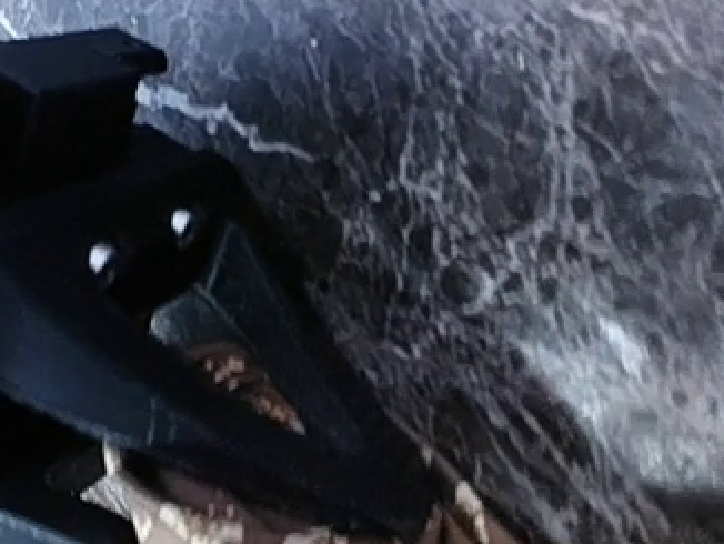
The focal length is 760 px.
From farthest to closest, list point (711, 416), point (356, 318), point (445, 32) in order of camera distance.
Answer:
point (356, 318) → point (445, 32) → point (711, 416)

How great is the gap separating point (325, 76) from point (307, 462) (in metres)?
0.070

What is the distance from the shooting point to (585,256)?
0.330 feet

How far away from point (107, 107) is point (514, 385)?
81 millimetres

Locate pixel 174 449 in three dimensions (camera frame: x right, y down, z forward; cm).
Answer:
(-2.6, 2.5, 10.2)

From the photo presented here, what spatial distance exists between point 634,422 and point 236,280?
2.95 inches

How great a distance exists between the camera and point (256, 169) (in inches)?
6.13

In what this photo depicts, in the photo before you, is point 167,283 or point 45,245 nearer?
point 45,245

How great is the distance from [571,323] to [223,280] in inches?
2.61

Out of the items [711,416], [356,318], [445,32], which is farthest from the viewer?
[356,318]

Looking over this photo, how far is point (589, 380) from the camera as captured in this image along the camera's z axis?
0.101m

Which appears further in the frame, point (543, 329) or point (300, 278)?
point (300, 278)

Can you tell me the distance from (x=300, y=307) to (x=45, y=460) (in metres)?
0.056

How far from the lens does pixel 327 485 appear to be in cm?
10.8

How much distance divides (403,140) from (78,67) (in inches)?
2.19

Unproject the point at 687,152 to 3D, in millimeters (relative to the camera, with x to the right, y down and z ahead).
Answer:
(41, -14, 88)

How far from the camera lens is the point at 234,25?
0.157m

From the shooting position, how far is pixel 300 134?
0.144 m

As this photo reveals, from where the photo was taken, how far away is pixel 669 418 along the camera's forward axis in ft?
0.304

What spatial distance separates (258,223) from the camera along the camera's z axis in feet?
0.474

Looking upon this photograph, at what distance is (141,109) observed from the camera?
193 millimetres

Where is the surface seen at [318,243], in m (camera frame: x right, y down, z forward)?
(-0.008, -0.005, 0.143)

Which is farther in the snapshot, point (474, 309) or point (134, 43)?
point (134, 43)
